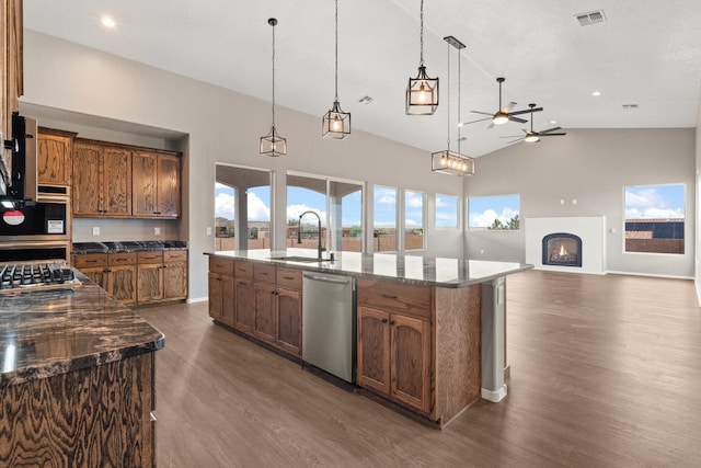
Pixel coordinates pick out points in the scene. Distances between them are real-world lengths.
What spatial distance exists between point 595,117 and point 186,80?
854cm

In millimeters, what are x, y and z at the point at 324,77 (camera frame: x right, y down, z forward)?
(-417, -2540, 5984)

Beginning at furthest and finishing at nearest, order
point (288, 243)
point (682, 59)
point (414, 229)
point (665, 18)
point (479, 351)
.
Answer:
1. point (414, 229)
2. point (288, 243)
3. point (682, 59)
4. point (665, 18)
5. point (479, 351)

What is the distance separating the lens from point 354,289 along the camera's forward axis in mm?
2592

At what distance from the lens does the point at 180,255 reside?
5664 mm

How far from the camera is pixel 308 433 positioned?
6.85ft

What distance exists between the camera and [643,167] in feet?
29.2

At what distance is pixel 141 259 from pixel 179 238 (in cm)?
79

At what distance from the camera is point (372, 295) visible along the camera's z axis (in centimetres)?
246

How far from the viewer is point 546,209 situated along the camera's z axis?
10367mm

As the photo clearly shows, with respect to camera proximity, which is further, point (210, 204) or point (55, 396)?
point (210, 204)

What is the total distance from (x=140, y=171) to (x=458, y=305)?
5.11m

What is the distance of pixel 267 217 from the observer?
6762 millimetres

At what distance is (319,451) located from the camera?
193cm

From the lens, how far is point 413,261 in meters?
3.16

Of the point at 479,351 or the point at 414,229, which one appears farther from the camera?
the point at 414,229

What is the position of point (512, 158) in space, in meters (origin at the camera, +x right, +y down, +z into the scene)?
(4.82, -2.25, 11.01)

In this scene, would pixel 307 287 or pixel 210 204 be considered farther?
pixel 210 204

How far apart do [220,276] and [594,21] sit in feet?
16.9

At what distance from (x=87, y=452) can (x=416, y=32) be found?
216 inches

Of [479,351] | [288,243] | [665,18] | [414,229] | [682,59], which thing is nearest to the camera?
[479,351]

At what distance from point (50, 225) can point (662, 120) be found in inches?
442

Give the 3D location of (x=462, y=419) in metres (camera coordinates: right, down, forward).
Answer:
(0.69, 1.14, 2.27)
